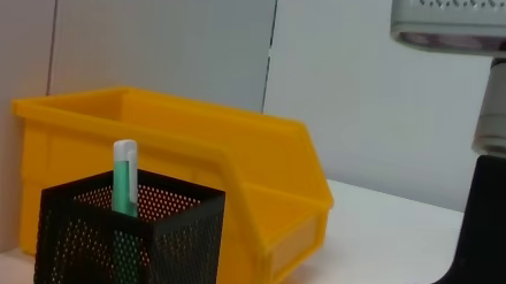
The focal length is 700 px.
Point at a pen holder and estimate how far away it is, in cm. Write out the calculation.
Location: (116, 273)
Opposite edges: (36, 248), (217, 264)
Span in pixels = √((217 − 36)² + (264 − 248)²) = 182 px
Actual span ≈ 9.6 cm
Distance = focal length × actual span / span in pixels = 700 × 9.6 / 182 = 36.9 cm
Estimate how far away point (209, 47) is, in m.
0.78
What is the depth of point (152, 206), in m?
0.42
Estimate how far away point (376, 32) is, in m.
0.87
